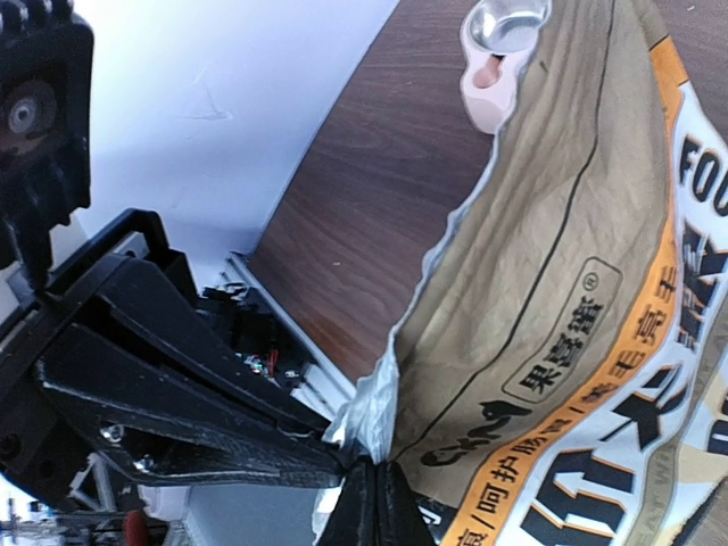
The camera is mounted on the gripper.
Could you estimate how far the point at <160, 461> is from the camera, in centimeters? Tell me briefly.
Roughly 10.0 cm from the viewpoint.
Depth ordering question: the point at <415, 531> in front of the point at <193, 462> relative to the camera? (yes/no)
yes
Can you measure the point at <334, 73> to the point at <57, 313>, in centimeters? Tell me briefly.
Roughly 63.7 cm in a straight line.
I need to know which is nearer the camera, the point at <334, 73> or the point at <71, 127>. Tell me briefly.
The point at <71, 127> is closest.
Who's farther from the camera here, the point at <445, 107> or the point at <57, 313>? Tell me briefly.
The point at <445, 107> is more distant.
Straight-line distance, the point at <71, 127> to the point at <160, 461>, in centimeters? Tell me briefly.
I'd say 9.9 cm.
